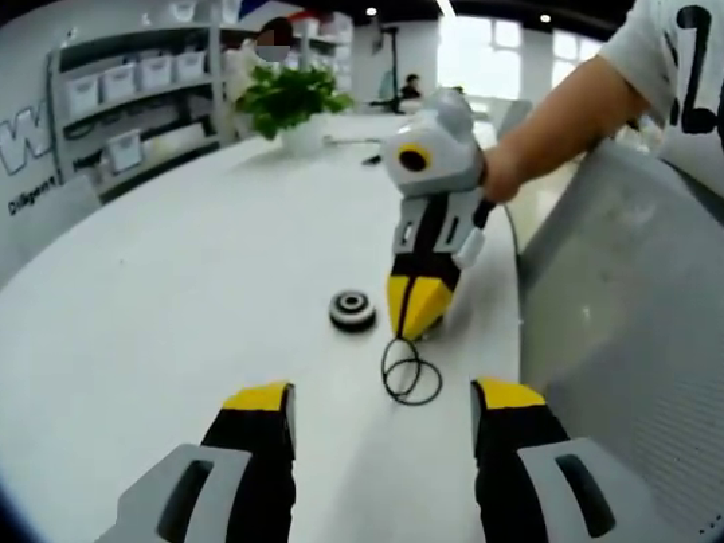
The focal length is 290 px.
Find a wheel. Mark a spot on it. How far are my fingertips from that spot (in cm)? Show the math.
Where the fingertips would meet: pixel (387, 386), depth ≈ 11.6 cm
Wheel: pixel (353, 309), depth ≈ 24.9 cm
Forward = object depth − fingertip depth = 24.9 − 11.6 = 13.3 cm
Right of the fingertips ≈ -2.6 cm
Down from the fingertips ≈ -0.7 cm
Distance = √(forward² + right² + down²) = √(13.3² + (-2.6)² + (-0.7)²) = 13.6 cm
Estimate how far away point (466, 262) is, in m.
0.21
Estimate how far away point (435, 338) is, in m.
0.24
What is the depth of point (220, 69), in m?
1.83
